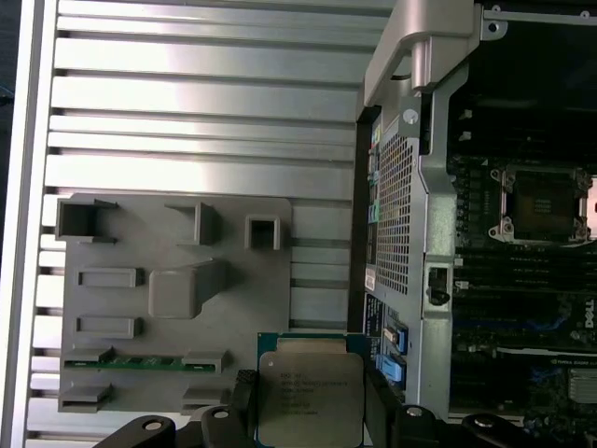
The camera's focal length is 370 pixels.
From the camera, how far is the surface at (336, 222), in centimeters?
It's about 36.6 centimeters away.

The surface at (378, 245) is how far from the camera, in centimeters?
Close to 30.4 centimeters.

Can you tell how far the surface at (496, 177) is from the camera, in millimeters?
Somewhere near 348 millimeters.

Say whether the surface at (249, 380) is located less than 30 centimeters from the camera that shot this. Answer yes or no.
Yes.

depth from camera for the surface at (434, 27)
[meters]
It's about 0.201 meters away.

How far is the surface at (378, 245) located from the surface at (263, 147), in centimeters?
Just about 15.2 centimeters.

